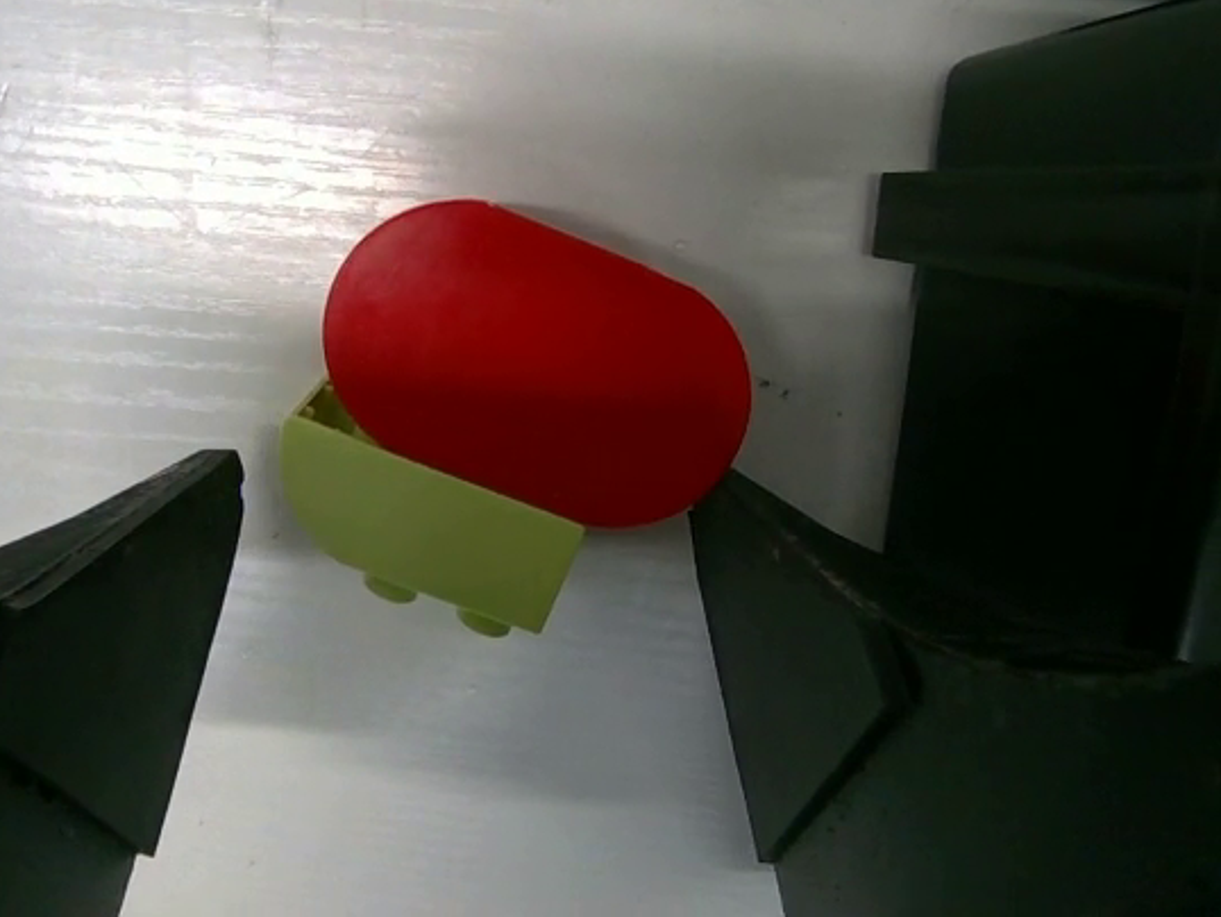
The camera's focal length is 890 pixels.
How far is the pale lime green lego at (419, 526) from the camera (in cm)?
13.4
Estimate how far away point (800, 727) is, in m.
0.096
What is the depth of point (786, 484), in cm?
16.4
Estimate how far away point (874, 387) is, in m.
0.160
